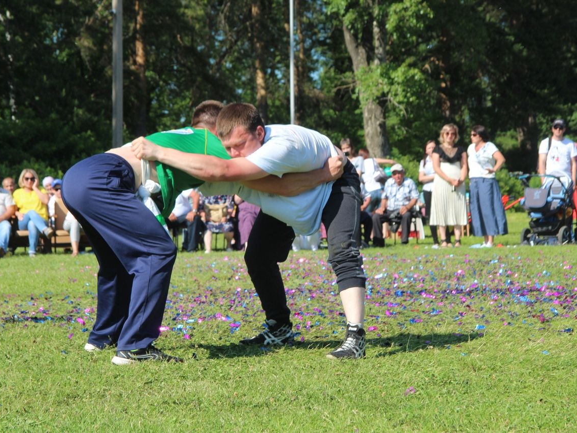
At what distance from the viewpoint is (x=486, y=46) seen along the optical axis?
125 ft

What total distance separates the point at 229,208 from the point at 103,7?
21.2m

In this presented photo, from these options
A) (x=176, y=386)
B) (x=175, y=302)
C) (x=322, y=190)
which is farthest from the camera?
(x=175, y=302)

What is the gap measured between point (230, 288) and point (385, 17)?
2228 cm

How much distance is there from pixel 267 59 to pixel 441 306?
3166 centimetres

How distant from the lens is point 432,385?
14.6 feet

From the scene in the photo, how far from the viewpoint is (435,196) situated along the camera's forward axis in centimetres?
1427

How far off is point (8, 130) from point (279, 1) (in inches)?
618

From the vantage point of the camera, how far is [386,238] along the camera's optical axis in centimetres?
1928

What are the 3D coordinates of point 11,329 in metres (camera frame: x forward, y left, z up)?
(6.69, 2.30, -0.94)

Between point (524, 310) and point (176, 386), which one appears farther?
point (524, 310)

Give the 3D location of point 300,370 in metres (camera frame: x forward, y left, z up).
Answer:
(4.89, -0.07, -0.93)

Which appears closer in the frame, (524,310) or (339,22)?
(524,310)

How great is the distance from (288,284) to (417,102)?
77.9ft

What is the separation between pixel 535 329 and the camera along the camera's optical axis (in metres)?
6.14

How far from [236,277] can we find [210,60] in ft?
96.5

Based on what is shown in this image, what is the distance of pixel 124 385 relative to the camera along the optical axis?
4.55 metres

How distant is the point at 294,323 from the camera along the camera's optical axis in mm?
6817

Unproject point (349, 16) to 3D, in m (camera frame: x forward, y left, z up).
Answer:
(28.74, -2.16, 7.11)

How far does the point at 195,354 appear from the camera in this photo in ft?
18.0

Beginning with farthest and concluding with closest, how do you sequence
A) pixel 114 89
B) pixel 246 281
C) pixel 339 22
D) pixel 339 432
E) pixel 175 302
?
pixel 339 22 → pixel 114 89 → pixel 246 281 → pixel 175 302 → pixel 339 432

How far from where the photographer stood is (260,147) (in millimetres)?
5054

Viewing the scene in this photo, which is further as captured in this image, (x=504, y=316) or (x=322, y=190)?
(x=504, y=316)
